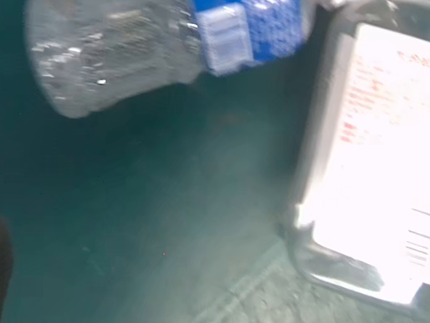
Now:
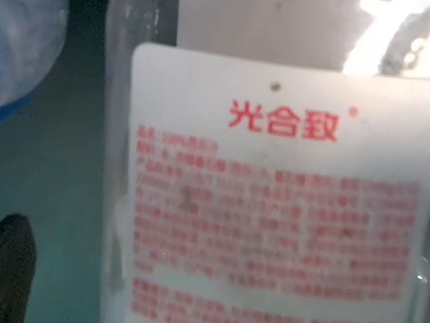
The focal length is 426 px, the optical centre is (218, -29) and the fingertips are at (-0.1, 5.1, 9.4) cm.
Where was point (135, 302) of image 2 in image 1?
[342, 135]
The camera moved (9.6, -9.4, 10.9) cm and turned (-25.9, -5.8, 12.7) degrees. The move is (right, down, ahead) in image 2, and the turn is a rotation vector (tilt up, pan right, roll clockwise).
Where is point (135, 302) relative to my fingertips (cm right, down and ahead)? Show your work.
Same point in image 1: (342, 135)
Lens distortion: small
Without the rotation = (342, 135) rotated by (25.9, 5.8, -12.7) degrees = (395, -97)
Parallax in y = -97 − 302 = -399 px
Pixels from centre = -97 − (-29) = -68 px
Depth = (focal length × move down − pixels from centre × move ahead) / parallax = (426 × (-9.4) − (-68) × 10.9) / (-399) = (-4004.4 − (-741.2)) / (-399) = -3263.2 / (-399) = 8.2 cm
Right of the camera ≈ -1.6 cm
Down from the camera ≈ 5.9 cm
Offset = (right, down, depth) − fingertips = (-1.6, 5.9, 8.2) − (-0.1, 5.1, 9.4) = (-1.5, 0.8, -1.2) cm
Between the fingers? yes
